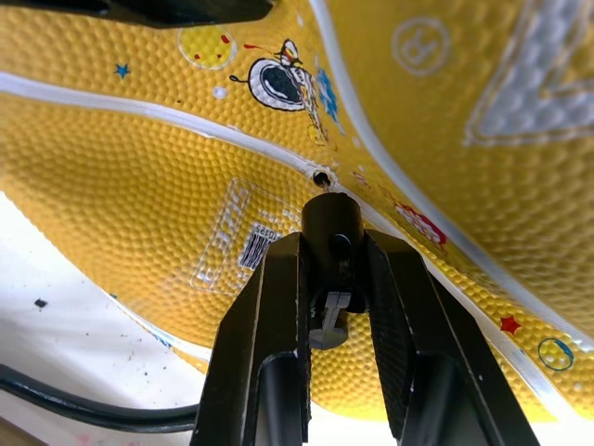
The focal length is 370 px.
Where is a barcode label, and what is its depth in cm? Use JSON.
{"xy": [263, 236], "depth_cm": 11.0}
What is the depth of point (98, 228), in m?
0.098
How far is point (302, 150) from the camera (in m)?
0.108
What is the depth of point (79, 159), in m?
0.098
